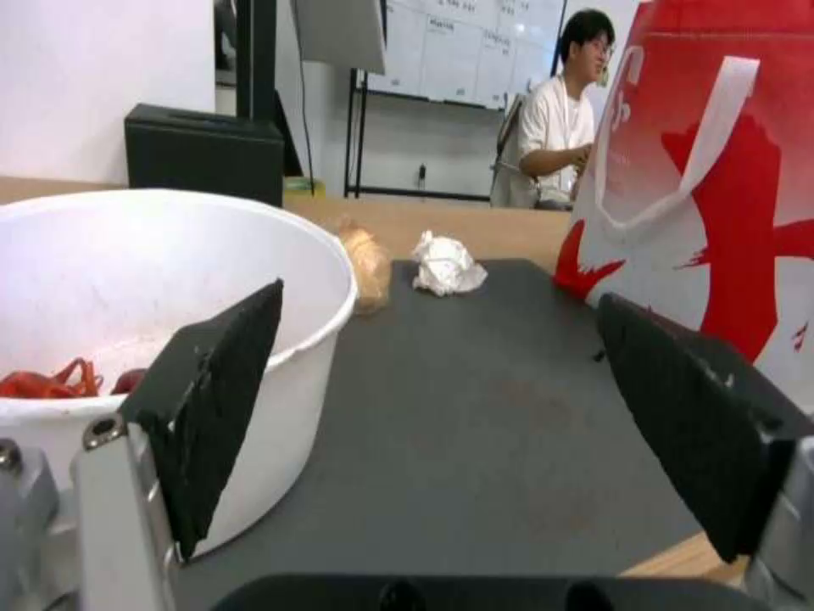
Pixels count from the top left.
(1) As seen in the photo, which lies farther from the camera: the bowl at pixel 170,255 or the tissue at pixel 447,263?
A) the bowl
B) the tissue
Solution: B)
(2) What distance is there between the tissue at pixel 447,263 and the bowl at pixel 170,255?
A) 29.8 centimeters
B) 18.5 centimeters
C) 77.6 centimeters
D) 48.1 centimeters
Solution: A)
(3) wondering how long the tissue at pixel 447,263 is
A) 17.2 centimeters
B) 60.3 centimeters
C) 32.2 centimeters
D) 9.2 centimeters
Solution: D)
